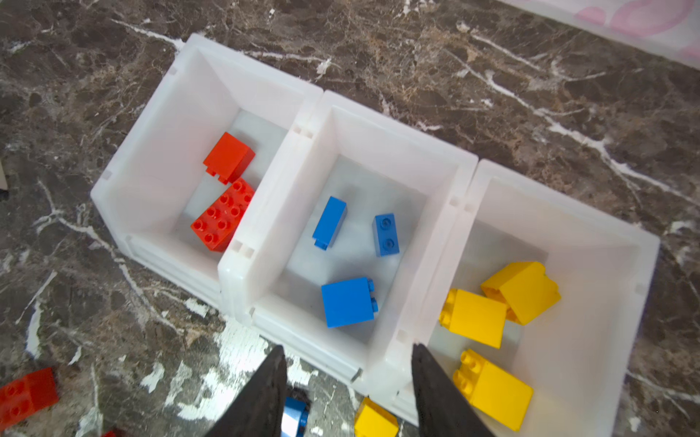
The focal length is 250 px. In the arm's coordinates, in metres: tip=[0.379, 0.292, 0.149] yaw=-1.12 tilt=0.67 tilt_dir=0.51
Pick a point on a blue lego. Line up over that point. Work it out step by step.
Blue lego: pixel (351, 307)
Going straight down, the gripper lands at: (351, 314)
Error right in the image ~ 0.000 m
Error up in the image ~ 0.004 m
Image right, in the arm's axes = (cos(yaw), sin(yaw)) = (cos(-1.12), sin(-1.12)) = (0.436, -0.900)
Image up, in the arm's axes = (-sin(yaw), cos(yaw)) = (0.900, 0.436)
Move = error right * image right + error up * image up = 0.000 * (0.436, -0.900) + 0.004 * (0.900, 0.436) = (0.004, 0.002) m
New position = tip + move = (0.379, 0.292) + (0.004, 0.002) = (0.383, 0.294) m
Distance to move = sqrt(0.004**2 + 0.002**2) = 0.004 m
Already lined up (within 0.02 m)? 0.004 < 0.02, so yes
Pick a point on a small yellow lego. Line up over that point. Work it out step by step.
Small yellow lego: pixel (497, 393)
Going straight down, the gripper lands at: (351, 314)
Error right in the image ~ 0.108 m
Error up in the image ~ -0.054 m
Image right, in the arm's axes = (cos(yaw), sin(yaw)) = (cos(-1.12), sin(-1.12)) = (0.436, -0.900)
Image up, in the arm's axes = (-sin(yaw), cos(yaw)) = (0.900, 0.436)
Move = error right * image right + error up * image up = 0.108 * (0.436, -0.900) + (-0.054) * (0.900, 0.436) = (-0.002, -0.121) m
New position = tip + move = (0.379, 0.292) + (-0.002, -0.121) = (0.377, 0.171) m
Distance to move = sqrt((-0.002)**2 + (-0.121)**2) = 0.121 m
Already lined up (within 0.02 m)? 0.121 >= 0.02, so no
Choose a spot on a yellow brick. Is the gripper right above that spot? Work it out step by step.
Yellow brick: pixel (472, 316)
Going straight down, the gripper lands at: (351, 314)
Error right in the image ~ 0.095 m
Error up in the image ~ -0.001 m
Image right, in the arm's axes = (cos(yaw), sin(yaw)) = (cos(-1.12), sin(-1.12)) = (0.436, -0.900)
Image up, in the arm's axes = (-sin(yaw), cos(yaw)) = (0.900, 0.436)
Move = error right * image right + error up * image up = 0.095 * (0.436, -0.900) + (-0.001) * (0.900, 0.436) = (0.041, -0.086) m
New position = tip + move = (0.379, 0.292) + (0.041, -0.086) = (0.420, 0.206) m
Distance to move = sqrt(0.041**2 + (-0.086)**2) = 0.095 m
Lined up (within 0.02 m)? 0.095 >= 0.02, so no
